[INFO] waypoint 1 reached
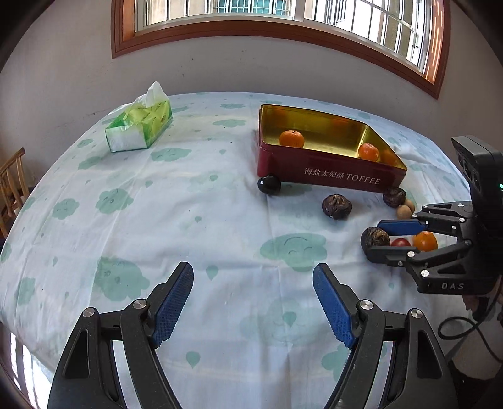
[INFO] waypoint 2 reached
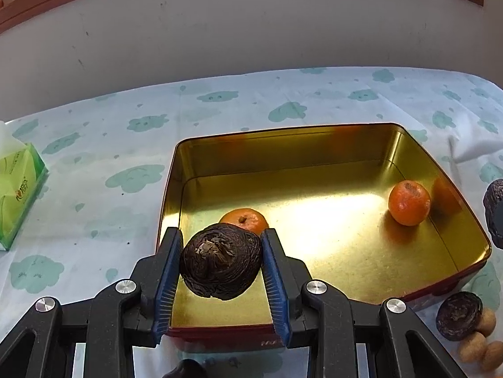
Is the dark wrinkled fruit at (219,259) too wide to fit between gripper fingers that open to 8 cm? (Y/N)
N
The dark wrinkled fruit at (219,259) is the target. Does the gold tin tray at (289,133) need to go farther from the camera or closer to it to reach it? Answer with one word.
closer
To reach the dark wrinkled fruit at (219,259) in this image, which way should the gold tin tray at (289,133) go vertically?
down
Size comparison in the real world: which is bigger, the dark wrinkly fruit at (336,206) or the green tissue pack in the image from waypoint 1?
the green tissue pack
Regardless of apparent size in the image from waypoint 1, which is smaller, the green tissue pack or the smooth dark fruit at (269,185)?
the smooth dark fruit
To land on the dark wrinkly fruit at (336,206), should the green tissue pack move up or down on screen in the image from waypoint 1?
down
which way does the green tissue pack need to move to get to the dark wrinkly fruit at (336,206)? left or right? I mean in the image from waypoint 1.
right
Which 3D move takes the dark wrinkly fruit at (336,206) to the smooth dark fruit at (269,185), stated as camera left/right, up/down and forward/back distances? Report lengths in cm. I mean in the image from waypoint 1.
left: 7.4 cm, up: 2.4 cm and forward: 1.6 cm
